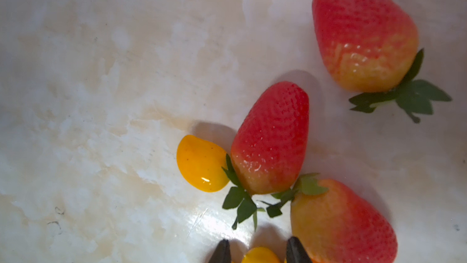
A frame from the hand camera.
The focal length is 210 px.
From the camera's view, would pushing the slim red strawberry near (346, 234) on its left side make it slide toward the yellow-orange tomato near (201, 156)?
no

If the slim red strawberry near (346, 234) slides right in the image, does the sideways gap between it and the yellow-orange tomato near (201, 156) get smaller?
no

